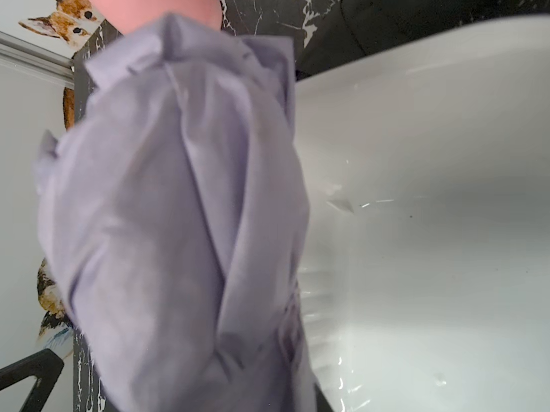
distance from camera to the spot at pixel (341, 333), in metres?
0.249 m

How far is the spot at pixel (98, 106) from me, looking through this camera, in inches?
2.5 in

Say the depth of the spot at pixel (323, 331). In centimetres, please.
25.6 cm

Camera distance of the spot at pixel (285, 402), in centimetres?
7.3 cm

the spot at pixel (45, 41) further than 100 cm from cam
No

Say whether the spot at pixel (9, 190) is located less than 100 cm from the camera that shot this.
Yes

